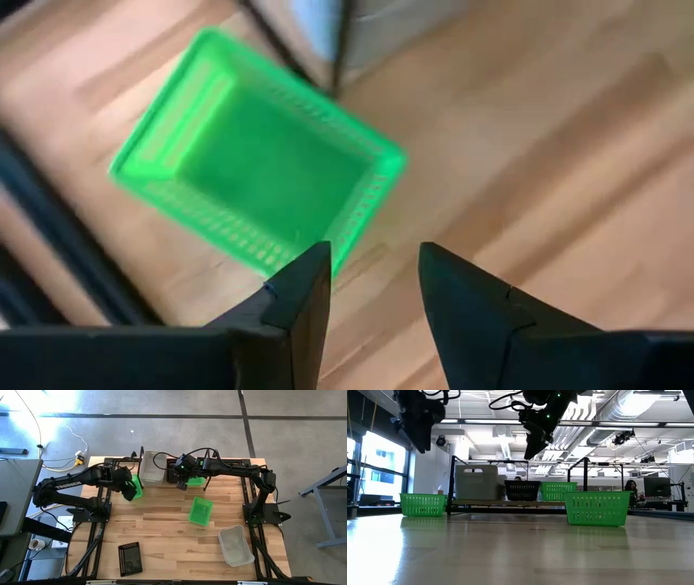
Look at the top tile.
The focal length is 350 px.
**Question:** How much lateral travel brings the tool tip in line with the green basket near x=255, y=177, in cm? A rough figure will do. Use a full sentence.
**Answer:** To be in line with the green basket near x=255, y=177, the fingertips should slide 8 centimetres to the left.

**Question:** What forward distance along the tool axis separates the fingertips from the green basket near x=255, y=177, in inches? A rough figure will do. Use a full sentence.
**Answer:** Depth-wise, along the approach, the green basket near x=255, y=177 lies in front of the fingers by 6 inches.

